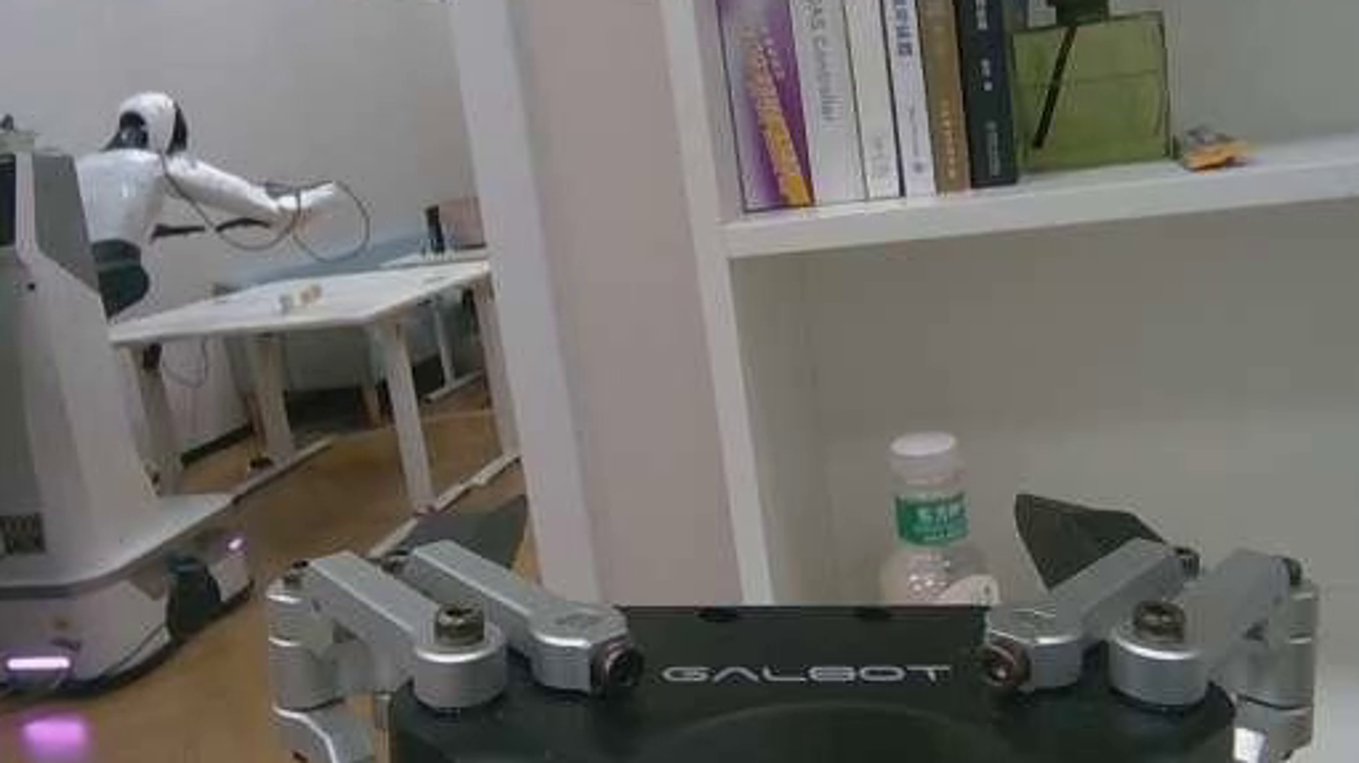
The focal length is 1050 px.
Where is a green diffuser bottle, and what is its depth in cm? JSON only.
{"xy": [1107, 102], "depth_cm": 63.6}
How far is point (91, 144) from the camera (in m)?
4.047
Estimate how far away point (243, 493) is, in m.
3.834
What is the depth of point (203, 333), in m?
3.259
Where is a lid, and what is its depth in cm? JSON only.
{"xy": [924, 458], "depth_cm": 60.1}
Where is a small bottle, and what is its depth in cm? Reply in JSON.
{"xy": [937, 564], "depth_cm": 60.7}
